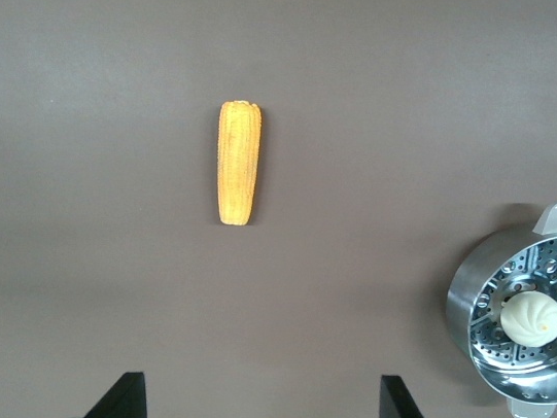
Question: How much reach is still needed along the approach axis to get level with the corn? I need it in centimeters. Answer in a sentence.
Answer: The along-axis distance from the fingertips to the corn works out to 33.8cm.

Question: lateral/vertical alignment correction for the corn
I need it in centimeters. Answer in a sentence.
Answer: Aiming the tool tip at the corn without moving forward requires 5.1cm left and 13.9cm up.

